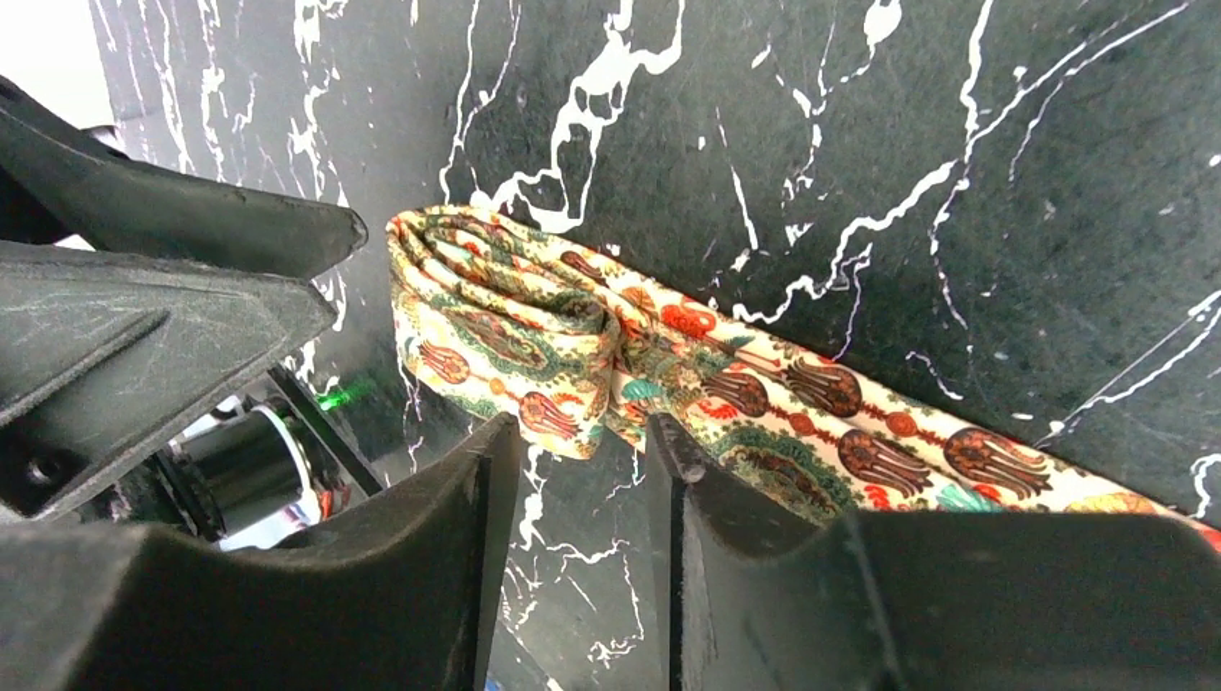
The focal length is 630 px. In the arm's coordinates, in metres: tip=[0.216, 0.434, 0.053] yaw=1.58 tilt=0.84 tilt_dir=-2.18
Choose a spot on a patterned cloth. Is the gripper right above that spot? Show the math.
Patterned cloth: pixel (549, 337)
Spot straight below the gripper: (637, 392)
Error right in the image ≈ -0.015 m
Error up in the image ≈ 0.017 m
Image right, in the arm's axes = (cos(yaw), sin(yaw)) = (cos(1.58), sin(1.58)) = (-0.009, 1.000)
Image up, in the arm's axes = (-sin(yaw), cos(yaw)) = (-1.000, -0.009)
Move = error right × image right + error up × image up = -0.015 × (-0.009, 1.000) + 0.017 × (-1.000, -0.009) = (-0.017, -0.015) m
Goal = tip + move = (0.216, 0.434) + (-0.017, -0.015) = (0.199, 0.419) m
Distance to move = √((-0.017)² + (-0.015)²) = 0.023 m
Lined up (within 0.02 m)? 0.023 ≥ 0.02, so no
